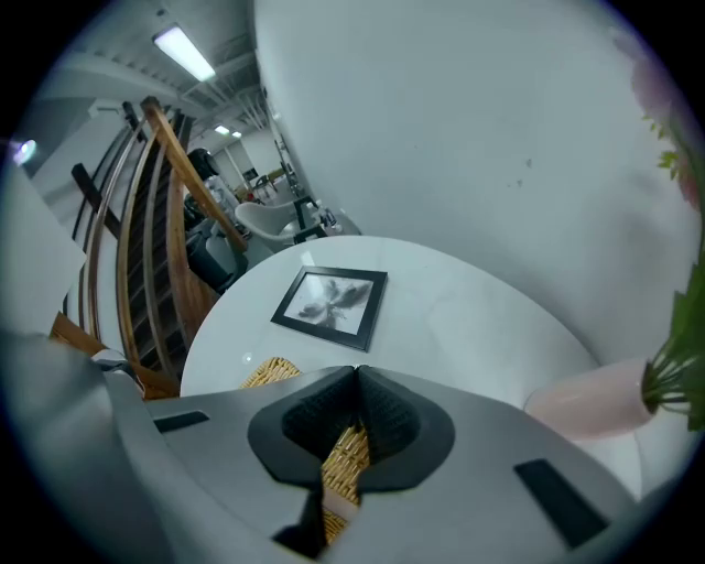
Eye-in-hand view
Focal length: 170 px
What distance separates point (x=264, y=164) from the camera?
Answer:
352.6 cm
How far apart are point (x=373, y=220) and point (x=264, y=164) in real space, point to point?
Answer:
473.1 cm
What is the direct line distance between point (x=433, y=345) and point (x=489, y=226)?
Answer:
20.3 cm
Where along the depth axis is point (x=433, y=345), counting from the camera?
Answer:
17.6 cm
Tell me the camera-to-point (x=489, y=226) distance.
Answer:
21.2 cm
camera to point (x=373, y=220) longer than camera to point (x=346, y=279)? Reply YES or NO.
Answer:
YES
